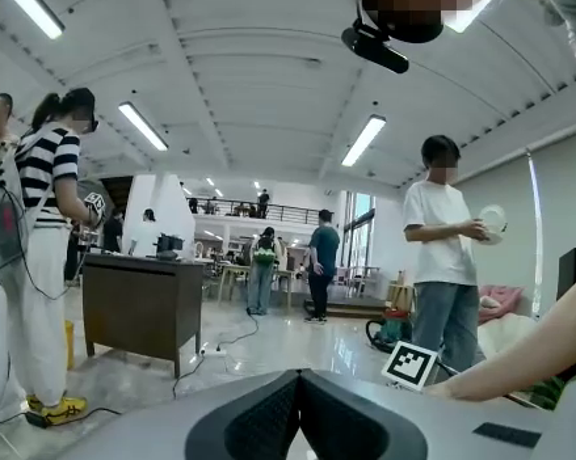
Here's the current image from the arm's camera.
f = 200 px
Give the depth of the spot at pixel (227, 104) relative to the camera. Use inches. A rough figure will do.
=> around 100 in
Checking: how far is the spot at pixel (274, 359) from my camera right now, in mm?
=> around 1388 mm
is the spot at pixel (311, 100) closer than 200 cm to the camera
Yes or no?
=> no
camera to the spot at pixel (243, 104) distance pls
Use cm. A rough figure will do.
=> around 254 cm
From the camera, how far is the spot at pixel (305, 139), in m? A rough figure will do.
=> around 3.22 m
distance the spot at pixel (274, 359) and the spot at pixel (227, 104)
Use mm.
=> around 3096 mm
